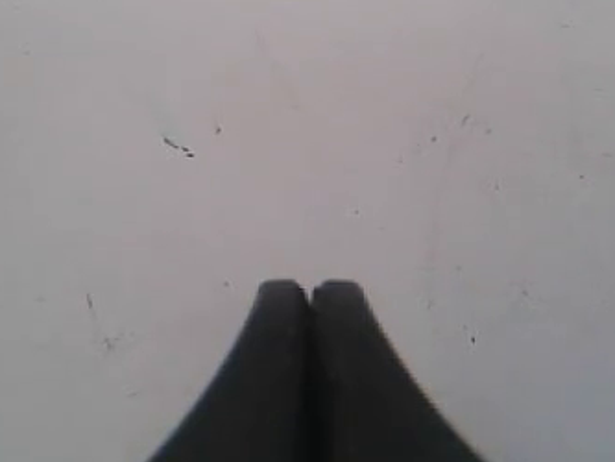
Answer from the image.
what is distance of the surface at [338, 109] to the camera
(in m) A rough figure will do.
0.34 meters

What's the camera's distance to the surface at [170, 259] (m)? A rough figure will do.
0.29 meters

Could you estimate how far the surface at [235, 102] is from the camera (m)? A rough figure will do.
0.34 meters

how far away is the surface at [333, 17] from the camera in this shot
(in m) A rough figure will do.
0.38 meters

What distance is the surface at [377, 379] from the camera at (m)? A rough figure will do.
0.09 meters

